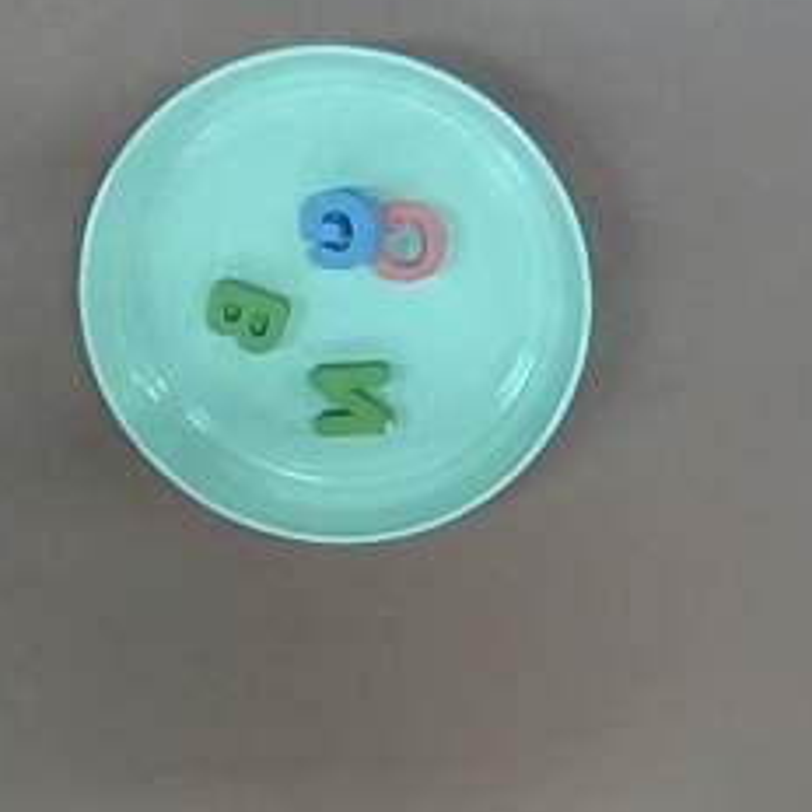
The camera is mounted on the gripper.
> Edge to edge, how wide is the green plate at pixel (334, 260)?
0.196 m
